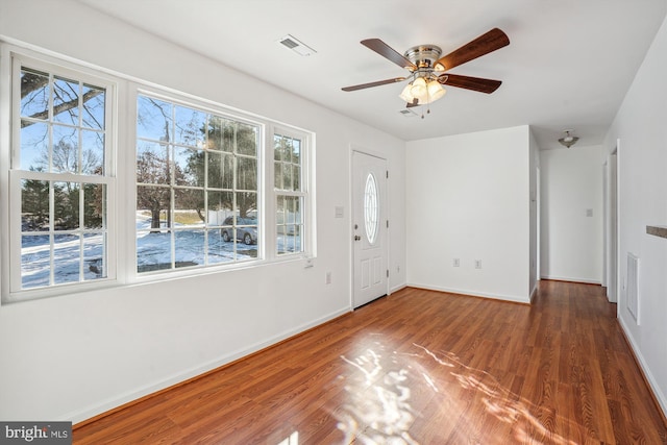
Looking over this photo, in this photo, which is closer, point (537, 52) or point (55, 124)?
point (55, 124)

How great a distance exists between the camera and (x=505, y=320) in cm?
397

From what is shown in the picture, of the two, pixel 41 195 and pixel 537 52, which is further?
pixel 537 52

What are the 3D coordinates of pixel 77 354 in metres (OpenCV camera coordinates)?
(-1.55, 0.80, 1.98)

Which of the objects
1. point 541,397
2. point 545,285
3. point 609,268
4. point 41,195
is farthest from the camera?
point 545,285

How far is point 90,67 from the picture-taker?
2.08 meters

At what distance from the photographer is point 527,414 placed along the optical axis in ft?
6.93

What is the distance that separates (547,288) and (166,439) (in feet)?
20.0

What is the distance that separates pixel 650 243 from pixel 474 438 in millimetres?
2046

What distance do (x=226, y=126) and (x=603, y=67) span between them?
10.9ft

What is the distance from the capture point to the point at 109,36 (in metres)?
2.12

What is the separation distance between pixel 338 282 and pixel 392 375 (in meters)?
1.62

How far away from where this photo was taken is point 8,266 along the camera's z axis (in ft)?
5.91

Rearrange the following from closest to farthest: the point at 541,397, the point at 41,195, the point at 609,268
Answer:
the point at 41,195 < the point at 541,397 < the point at 609,268

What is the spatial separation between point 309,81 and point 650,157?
287cm

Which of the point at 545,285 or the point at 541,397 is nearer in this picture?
the point at 541,397

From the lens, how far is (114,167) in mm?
2207

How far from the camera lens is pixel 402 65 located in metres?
2.26

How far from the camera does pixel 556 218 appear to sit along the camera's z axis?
634 centimetres

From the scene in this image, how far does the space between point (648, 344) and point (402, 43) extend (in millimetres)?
2996

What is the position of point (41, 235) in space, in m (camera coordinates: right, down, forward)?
(-1.73, 0.07, 1.93)

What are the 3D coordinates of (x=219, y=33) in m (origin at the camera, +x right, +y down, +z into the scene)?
(-0.81, -1.34, 2.33)

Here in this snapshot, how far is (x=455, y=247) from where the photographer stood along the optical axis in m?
5.28
